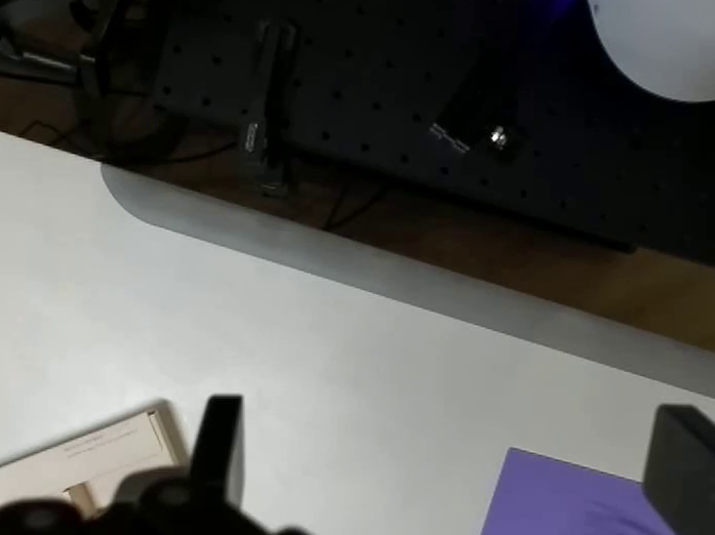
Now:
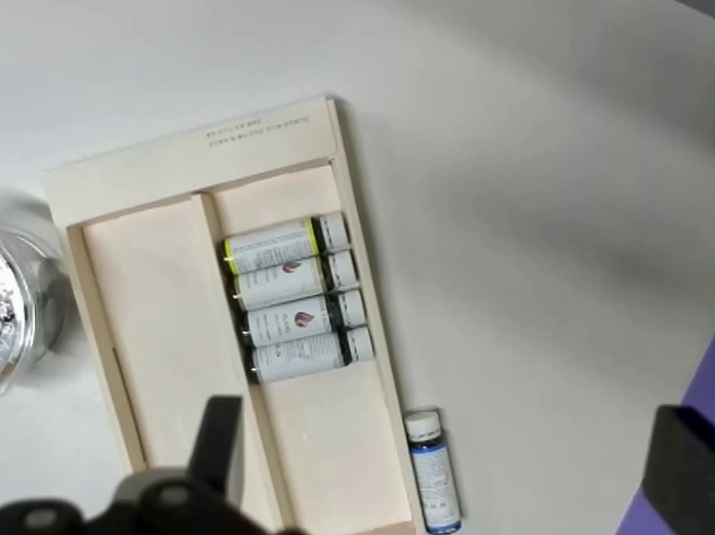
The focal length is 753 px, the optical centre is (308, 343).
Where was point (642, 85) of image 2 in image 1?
[390, 367]
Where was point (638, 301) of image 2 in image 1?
[416, 522]
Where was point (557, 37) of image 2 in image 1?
[320, 340]
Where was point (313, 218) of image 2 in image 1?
hidden
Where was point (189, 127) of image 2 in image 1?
[57, 433]
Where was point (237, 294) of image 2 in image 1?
out of view
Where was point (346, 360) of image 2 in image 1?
out of view
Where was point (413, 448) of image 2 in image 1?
out of view
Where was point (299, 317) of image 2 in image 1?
out of view
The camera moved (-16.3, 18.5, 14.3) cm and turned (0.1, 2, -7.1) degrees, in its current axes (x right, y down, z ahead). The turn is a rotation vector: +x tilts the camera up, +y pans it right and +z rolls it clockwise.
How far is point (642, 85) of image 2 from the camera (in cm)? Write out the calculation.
Same point in image 1: (390, 367)
Lens distortion: small
Without the rotation = (390, 367) rotated by (-0.1, -2, 7.1) degrees = (360, 377)
Shift in y = 377 - 85 = 292 px
Pixels from centre = 377 - 343 = 34 px
Depth = (focal length * move down - pixels from centre * move ahead) / shift = (753 * 18.5 - 34 * 14.3) / 292 = (13930.5 - 486.2) / 292 = 13444.3 / 292 = 46.0 cm
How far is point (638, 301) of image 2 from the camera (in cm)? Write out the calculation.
Same point in image 1: (416, 522)
Lens distortion: small
Without the rotation = (416, 522) rotated by (-0.1, -2, 7.1) degrees = (366, 533)
Shift in x = 366 - 638 = -272 px
Pixels from centre = 366 - 308 = 58 px
Depth = (focal length * move right - pixels from centre * move ahead) / shift = (753 * (-16.3) - 58 * 14.3) / (-272) = (-12273.9 - 829.4) / (-272) = -13103.3 / (-272) = 48.2 cm
